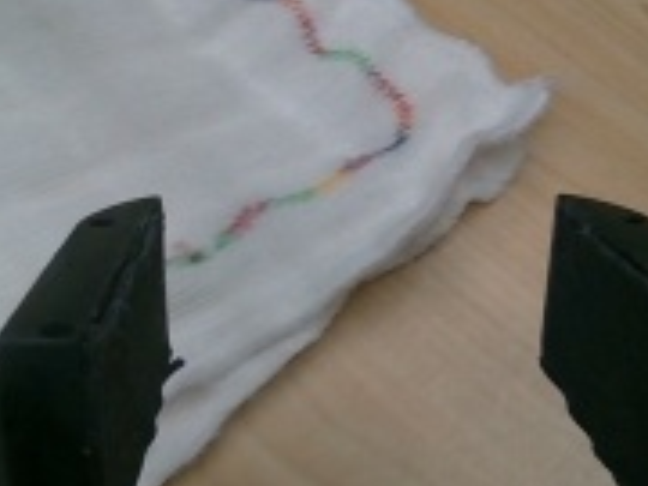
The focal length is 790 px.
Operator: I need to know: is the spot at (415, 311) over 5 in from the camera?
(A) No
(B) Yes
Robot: (B) Yes
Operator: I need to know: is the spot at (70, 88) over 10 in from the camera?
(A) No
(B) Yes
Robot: (A) No
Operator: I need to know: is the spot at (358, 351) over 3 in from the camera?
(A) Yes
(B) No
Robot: (A) Yes
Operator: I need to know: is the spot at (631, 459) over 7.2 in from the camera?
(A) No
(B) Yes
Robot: (A) No
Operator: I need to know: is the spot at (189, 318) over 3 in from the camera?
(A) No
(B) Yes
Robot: (B) Yes
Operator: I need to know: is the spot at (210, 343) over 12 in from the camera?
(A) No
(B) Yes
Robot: (A) No
